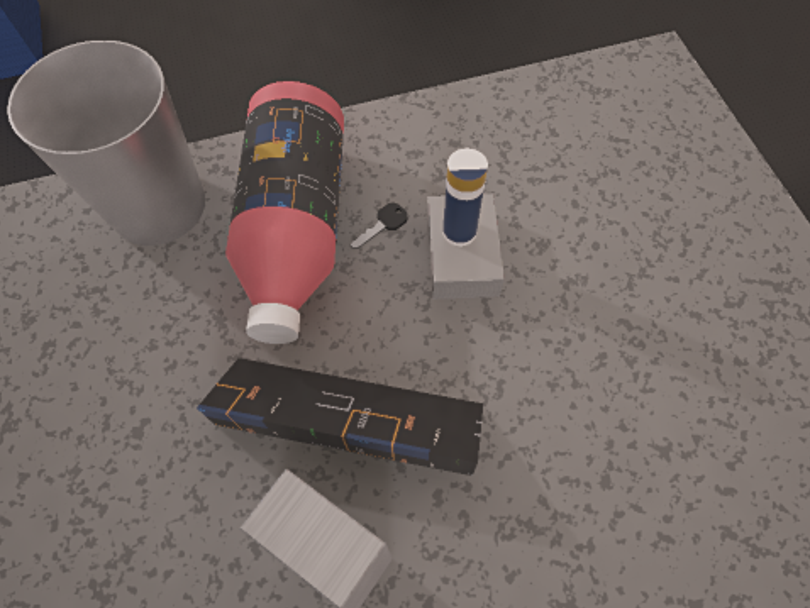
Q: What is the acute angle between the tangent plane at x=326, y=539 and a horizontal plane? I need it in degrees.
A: 0
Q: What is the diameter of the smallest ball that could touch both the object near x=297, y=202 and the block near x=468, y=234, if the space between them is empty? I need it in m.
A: 0.059
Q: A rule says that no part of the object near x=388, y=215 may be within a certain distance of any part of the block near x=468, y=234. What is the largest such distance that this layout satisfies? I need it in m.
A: 0.014
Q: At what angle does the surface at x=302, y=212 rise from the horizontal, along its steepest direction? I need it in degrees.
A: 31
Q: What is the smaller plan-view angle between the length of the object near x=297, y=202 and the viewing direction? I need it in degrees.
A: 2
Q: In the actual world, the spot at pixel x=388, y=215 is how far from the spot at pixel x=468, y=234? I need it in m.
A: 0.072
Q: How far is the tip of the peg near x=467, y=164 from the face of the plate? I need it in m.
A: 0.068
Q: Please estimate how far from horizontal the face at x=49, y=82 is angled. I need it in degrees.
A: 85
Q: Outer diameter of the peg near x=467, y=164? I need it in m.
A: 0.022
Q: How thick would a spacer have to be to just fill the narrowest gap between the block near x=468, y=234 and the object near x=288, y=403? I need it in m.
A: 0.065
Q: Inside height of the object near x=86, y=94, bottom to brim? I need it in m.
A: 0.098
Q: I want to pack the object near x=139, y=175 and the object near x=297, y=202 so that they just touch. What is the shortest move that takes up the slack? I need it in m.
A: 0.031
